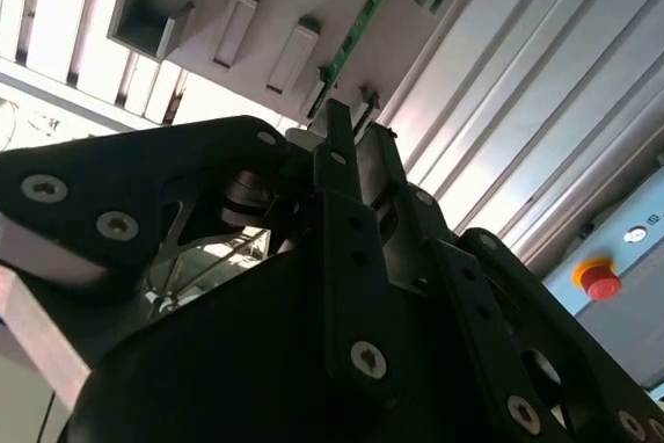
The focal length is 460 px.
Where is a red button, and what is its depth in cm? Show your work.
Pixel: (602, 285)
Edge pixels: (592, 267), (610, 297)
Size in the image = sqrt((610 - 592)^2 + (297 - 267)^2) = 35 px
True size ≈ 2.9 cm
Distance = focal length * true size / size in the image = 460 * 2.9 / 35 = 38.1 cm
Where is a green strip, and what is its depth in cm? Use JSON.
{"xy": [334, 69], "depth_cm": 33.2}
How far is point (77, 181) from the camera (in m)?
0.077
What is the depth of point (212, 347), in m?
0.065
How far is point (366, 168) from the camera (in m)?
0.147
